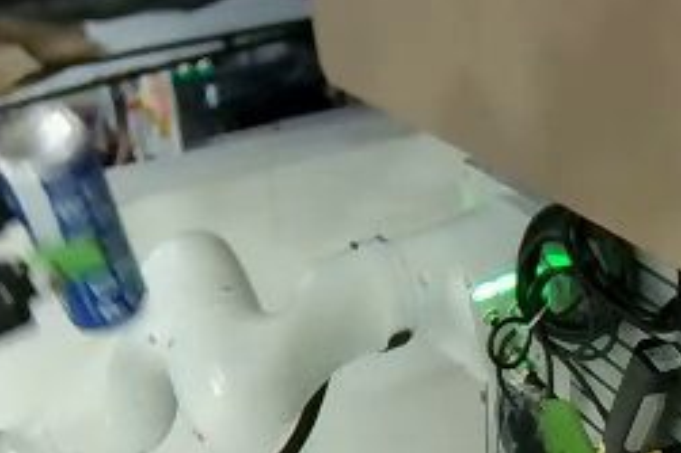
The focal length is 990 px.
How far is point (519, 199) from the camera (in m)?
0.976
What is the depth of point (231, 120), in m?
2.681
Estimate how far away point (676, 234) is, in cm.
52.7
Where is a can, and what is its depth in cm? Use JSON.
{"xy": [47, 164], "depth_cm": 49.4}
